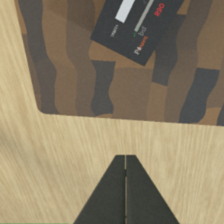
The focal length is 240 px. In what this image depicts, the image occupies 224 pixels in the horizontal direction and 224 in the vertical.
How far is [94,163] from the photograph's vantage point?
0.536m

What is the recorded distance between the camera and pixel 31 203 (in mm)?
647

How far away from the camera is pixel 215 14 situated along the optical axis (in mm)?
342

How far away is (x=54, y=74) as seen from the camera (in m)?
0.417

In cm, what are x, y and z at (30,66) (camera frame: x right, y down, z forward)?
(-13.4, -7.4, 41.2)

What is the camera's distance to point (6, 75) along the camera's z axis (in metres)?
0.426

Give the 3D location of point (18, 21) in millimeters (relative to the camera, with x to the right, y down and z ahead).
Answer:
(-137, -132, 373)

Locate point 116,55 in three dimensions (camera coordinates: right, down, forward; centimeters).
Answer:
(0.7, -8.8, 38.8)

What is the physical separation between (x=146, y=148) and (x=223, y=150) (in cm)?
15.7

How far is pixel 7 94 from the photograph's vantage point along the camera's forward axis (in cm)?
44.8

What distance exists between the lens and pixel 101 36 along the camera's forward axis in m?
0.342

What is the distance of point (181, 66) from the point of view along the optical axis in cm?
38.9

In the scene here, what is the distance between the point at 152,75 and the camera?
1.319 ft
